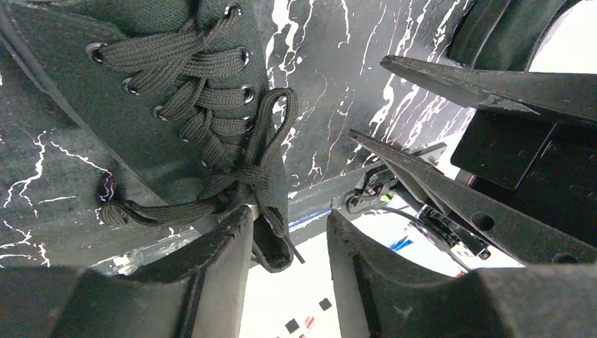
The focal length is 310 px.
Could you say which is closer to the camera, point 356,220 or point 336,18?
point 336,18

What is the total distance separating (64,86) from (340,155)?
25.4 cm

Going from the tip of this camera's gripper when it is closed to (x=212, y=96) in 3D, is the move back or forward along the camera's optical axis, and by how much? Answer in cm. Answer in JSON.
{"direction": "back", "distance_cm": 2.5}

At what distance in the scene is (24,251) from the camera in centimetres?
17.7

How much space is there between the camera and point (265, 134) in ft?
0.485

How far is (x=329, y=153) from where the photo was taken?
308 millimetres

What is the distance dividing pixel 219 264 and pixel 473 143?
0.589 feet

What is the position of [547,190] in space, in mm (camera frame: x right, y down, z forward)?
(125, 9, 148)

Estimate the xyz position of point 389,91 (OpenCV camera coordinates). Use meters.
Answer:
(0.095, -0.079, 0.299)

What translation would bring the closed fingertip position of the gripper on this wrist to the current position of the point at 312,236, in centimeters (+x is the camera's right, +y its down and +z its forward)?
(3.1, 7.5, 29.0)

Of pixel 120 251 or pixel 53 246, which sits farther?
pixel 120 251

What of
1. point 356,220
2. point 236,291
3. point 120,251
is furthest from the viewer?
point 356,220

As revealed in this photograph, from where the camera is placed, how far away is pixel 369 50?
0.239 meters

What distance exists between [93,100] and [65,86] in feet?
0.033

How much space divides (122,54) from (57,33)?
0.018 metres

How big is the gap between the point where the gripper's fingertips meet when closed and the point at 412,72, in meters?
0.096

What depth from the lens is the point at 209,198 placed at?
0.154 m

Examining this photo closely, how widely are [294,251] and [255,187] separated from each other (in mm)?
107

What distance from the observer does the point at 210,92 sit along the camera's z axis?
0.123m

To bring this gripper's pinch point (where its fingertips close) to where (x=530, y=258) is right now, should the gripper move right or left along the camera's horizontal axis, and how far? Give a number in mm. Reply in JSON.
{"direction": "right", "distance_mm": 105}

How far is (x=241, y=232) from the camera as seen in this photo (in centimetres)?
10.7

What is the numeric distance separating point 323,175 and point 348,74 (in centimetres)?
12.3

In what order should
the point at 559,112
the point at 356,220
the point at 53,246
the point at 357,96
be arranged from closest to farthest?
1. the point at 559,112
2. the point at 53,246
3. the point at 357,96
4. the point at 356,220

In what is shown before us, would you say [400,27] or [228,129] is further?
[400,27]

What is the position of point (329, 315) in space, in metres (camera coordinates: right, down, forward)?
(0.098, 0.385, 0.812)

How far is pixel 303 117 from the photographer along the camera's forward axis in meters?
0.246

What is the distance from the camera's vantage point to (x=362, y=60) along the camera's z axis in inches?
9.53
